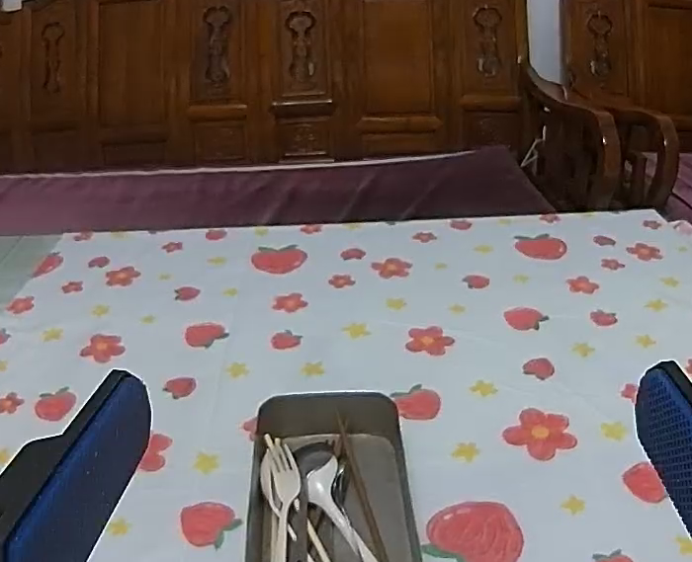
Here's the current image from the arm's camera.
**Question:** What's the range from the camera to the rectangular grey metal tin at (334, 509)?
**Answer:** 0.47m

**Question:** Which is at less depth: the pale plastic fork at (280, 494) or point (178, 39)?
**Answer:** the pale plastic fork at (280, 494)

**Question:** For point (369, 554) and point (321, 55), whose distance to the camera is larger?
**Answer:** point (321, 55)

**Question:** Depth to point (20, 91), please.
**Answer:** 1.48m

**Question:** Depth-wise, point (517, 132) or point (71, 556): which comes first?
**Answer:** point (71, 556)

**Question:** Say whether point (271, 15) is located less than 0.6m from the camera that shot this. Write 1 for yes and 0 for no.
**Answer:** 0

